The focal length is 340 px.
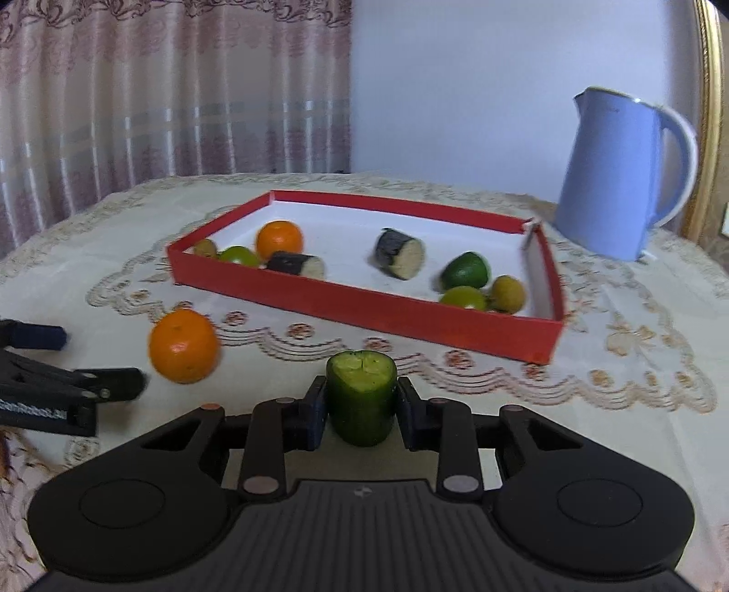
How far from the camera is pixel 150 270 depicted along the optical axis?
0.288 m

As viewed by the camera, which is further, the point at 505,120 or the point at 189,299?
the point at 505,120

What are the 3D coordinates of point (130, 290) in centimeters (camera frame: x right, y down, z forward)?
(-20.9, -1.1, 25.7)

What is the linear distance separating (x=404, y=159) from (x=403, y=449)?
1.170 meters

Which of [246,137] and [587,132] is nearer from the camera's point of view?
[587,132]

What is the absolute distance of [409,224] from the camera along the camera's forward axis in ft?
1.171

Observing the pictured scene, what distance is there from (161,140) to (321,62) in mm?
669

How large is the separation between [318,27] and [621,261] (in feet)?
4.025

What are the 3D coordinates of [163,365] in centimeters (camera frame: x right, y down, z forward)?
(-10.7, 3.4, 16.1)

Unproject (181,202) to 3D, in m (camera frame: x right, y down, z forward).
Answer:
(-0.294, -0.164, 0.486)

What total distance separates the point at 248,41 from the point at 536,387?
112.3cm

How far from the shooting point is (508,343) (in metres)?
0.193

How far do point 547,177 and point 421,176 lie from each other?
1.452ft

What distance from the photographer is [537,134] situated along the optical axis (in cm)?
83.6

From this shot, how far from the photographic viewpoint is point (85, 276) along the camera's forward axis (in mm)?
279

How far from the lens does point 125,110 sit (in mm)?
656

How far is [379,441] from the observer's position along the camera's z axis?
14.3 centimetres

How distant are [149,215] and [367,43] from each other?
1.057m

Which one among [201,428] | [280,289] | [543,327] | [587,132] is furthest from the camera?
[587,132]

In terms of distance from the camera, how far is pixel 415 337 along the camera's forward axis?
21.3cm

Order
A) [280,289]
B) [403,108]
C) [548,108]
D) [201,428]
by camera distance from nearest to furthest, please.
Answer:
[201,428] → [280,289] → [548,108] → [403,108]

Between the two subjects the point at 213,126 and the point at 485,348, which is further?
the point at 213,126

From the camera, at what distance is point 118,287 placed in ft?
0.867
